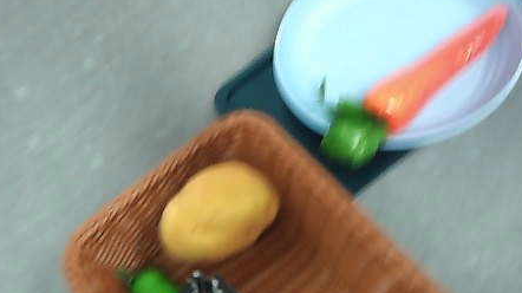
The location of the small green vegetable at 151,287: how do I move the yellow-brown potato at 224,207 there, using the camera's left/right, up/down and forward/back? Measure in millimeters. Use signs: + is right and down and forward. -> (-55, 62, 19)
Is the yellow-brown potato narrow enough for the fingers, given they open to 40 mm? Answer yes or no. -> No.
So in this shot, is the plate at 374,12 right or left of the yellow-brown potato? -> right
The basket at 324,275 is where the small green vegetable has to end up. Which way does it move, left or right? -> right
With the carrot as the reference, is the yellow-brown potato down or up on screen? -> down
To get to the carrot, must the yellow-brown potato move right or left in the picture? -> right
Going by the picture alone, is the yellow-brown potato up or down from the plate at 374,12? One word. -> down
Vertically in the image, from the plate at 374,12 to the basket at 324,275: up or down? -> down
